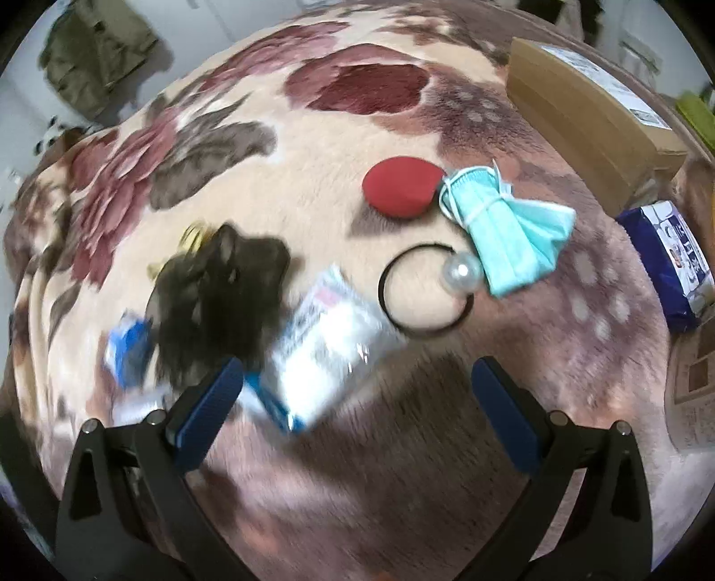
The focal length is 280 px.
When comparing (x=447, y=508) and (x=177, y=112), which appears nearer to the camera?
(x=447, y=508)

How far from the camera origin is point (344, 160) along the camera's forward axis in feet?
0.65

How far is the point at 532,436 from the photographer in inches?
2.24

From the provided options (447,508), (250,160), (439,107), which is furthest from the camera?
(250,160)

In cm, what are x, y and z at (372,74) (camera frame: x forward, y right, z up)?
(24.3, 2.1, 23.6)

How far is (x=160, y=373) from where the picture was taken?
0.18 meters

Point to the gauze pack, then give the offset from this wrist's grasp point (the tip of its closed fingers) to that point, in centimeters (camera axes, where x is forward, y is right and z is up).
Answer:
(330, 344), offset (0.1, -1.2, 0.8)

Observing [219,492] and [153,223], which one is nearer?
[219,492]

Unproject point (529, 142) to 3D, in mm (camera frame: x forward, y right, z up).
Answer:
(173, 148, 119)

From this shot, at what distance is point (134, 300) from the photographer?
10.02 inches

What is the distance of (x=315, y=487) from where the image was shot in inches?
5.20

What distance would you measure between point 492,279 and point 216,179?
0.908 ft

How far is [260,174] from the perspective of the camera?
8.71 inches

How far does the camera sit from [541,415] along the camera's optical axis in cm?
6.3

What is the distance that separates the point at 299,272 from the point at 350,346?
6.9 cm

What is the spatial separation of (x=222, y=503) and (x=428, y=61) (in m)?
0.48

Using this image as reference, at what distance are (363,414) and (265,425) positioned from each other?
0.06 m

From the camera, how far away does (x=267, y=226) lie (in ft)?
0.65
